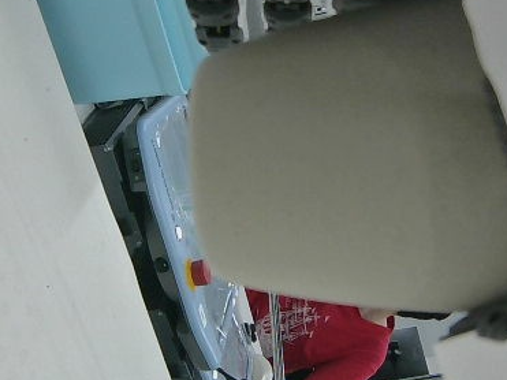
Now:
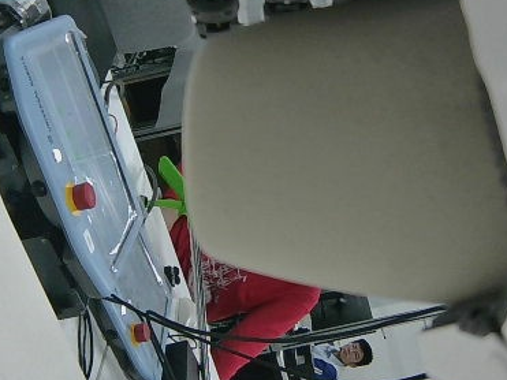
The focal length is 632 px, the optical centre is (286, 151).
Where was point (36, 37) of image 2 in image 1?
[160, 118]
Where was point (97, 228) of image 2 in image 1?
[209, 303]
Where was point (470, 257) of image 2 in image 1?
moved
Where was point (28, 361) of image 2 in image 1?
out of view
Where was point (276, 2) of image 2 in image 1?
on the gripper
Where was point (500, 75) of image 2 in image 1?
moved
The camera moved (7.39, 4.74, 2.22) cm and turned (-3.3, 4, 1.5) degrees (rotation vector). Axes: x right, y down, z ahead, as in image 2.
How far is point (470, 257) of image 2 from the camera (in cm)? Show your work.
In image 1: it moved, so can't triangulate
Estimated depth ≈ 10.2 cm
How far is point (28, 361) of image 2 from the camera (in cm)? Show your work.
In image 1: out of view, so can't triangulate
Estimated depth ≈ 53.8 cm
